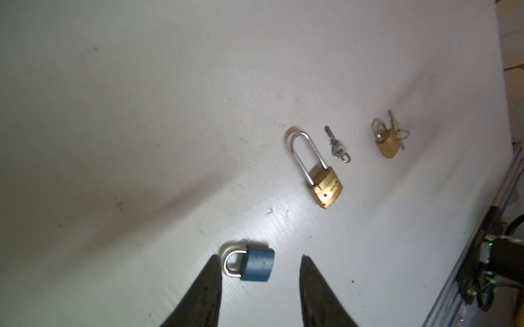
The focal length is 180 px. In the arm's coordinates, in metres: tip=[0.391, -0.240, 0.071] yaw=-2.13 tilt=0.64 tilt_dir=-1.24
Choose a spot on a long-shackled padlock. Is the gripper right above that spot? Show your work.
Long-shackled padlock: pixel (324, 185)
Spot straight below the gripper: (229, 233)
Gap right in the picture ≈ 0.084 m
Gap up in the picture ≈ 0.033 m
Picture right, in the arm's axes = (cos(yaw), sin(yaw)) = (cos(-2.13), sin(-2.13)) = (-0.531, -0.848)
Picture up, in the arm's axes = (-sin(yaw), cos(yaw)) = (0.848, -0.531)
Move = gap right · picture right + gap up · picture up = 0.084 · (-0.531, -0.848) + 0.033 · (0.848, -0.531) = (-0.017, -0.089) m
Target = tip + move = (0.391, -0.240) + (-0.017, -0.089) = (0.374, -0.329) m
Length of the move = √((-0.017)² + (-0.089)²) = 0.091 m
Lined up (within 0.02 m)? 0.091 ≥ 0.02, so no
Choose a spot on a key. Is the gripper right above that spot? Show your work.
Key: pixel (339, 150)
Spot straight below the gripper: (229, 233)
Gap right in the picture ≈ 0.111 m
Gap up in the picture ≈ 0.065 m
Picture right, in the arm's axes = (cos(yaw), sin(yaw)) = (cos(-2.13), sin(-2.13)) = (-0.531, -0.848)
Picture up, in the arm's axes = (-sin(yaw), cos(yaw)) = (0.848, -0.531)
Move = gap right · picture right + gap up · picture up = 0.111 · (-0.531, -0.848) + 0.065 · (0.848, -0.531) = (-0.004, -0.129) m
Target = tip + move = (0.391, -0.240) + (-0.004, -0.129) = (0.387, -0.369) m
Length of the move = √((-0.004)² + (-0.129)²) = 0.129 m
Lined up (within 0.02 m)? 0.129 ≥ 0.02, so no
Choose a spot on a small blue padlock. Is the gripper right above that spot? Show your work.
Small blue padlock: pixel (259, 257)
Spot straight below the gripper: (229, 233)
Gap right in the picture ≈ 0.021 m
Gap up in the picture ≈ -0.018 m
Picture right, in the arm's axes = (cos(yaw), sin(yaw)) = (cos(-2.13), sin(-2.13)) = (-0.531, -0.848)
Picture up, in the arm's axes = (-sin(yaw), cos(yaw)) = (0.848, -0.531)
Move = gap right · picture right + gap up · picture up = 0.021 · (-0.531, -0.848) + (-0.018) · (0.848, -0.531) = (-0.026, -0.008) m
Target = tip + move = (0.391, -0.240) + (-0.026, -0.008) = (0.365, -0.248) m
Length of the move = √((-0.026)² + (-0.008)²) = 0.027 m
Lined up (within 0.02 m)? 0.027 ≥ 0.02, so no
